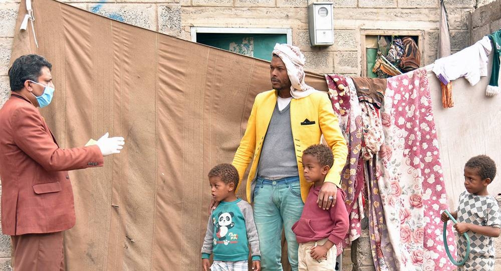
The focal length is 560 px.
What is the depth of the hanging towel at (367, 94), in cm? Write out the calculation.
Opposite edges: (352, 80), (386, 80)
True span ≈ 28.2 cm
Apparent span = 386 − 352 = 34 px
Depth = focal length × true span ÷ apparent span = 560 × 28.2 ÷ 34 = 464.5 cm
